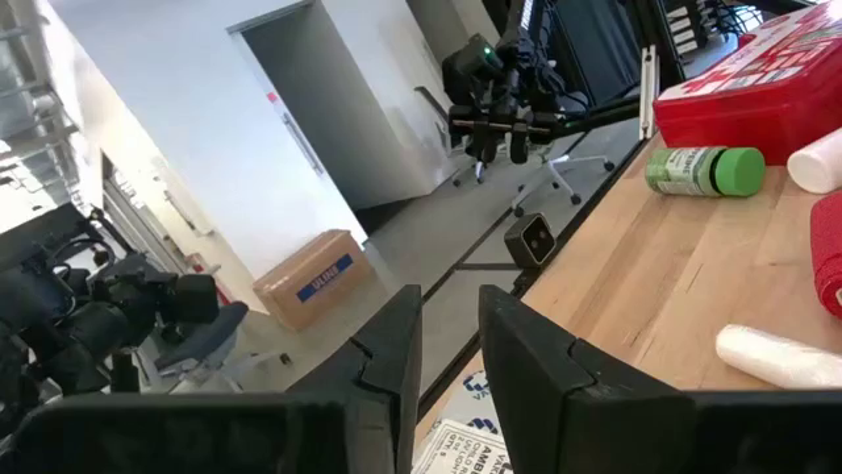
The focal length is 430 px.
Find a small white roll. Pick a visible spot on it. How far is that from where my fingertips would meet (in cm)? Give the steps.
Where the fingertips would meet: at (460, 310), depth ≈ 10.9 cm
Small white roll: at (784, 362), depth ≈ 22.7 cm
Forward = object depth - fingertip depth = 22.7 - 10.9 = 11.8 cm
Right of the fingertips ≈ 18.6 cm
Down from the fingertips ≈ 4.9 cm
Straight-line distance = sqrt(forward^2 + right^2 + down^2) = sqrt(11.8^2 + 18.6^2 + 4.9^2) = 22.6 cm
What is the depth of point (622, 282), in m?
0.381
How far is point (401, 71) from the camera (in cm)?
363.7
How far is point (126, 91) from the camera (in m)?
2.620
